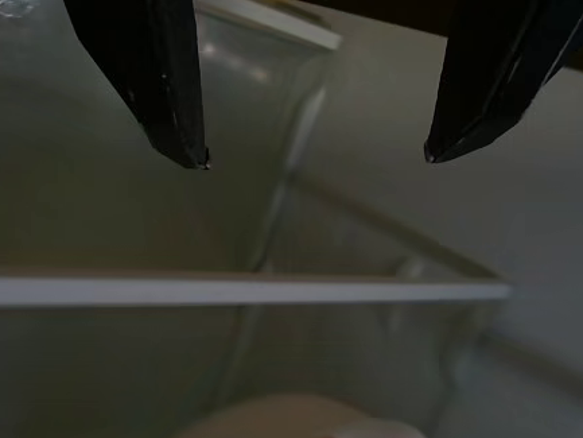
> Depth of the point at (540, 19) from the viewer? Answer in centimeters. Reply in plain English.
The point at (540, 19) sits 7.0 cm from the camera.
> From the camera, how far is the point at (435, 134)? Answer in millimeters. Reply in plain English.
Measured from the camera, the point at (435, 134) is 109 mm away.
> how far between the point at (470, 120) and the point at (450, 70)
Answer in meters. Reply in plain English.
The distance separating the point at (470, 120) and the point at (450, 70) is roughly 0.012 m.
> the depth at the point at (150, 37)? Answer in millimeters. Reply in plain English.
In this image, the depth of the point at (150, 37) is roughly 71 mm.
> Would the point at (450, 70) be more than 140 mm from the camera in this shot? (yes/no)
No
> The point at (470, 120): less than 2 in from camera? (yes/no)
No
